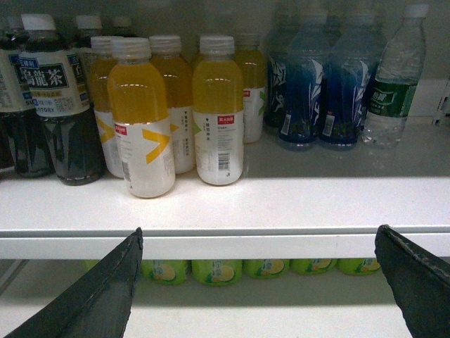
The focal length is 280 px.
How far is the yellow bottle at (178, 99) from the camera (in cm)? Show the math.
True size ≈ 17.6 cm
Edge pixels: (164, 35), (193, 167)
Size in the image = √((193 − 164)² + (167 − 35)²) = 135 px
Depth = focal length × true size ÷ size in the image = 280 × 17.6 ÷ 135 = 36.5 cm
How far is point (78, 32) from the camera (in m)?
0.386
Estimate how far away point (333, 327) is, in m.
0.475
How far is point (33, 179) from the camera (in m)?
0.399
